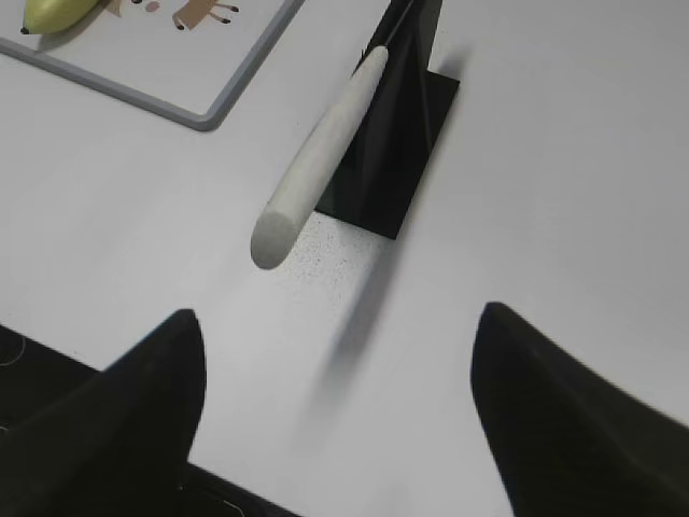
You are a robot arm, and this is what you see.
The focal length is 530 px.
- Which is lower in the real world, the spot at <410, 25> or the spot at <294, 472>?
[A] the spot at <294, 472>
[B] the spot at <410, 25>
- [A] the spot at <294, 472>
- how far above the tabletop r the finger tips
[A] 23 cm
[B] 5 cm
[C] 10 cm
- [A] 23 cm
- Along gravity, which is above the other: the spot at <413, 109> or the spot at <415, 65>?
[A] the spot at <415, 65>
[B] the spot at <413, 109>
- [A] the spot at <415, 65>
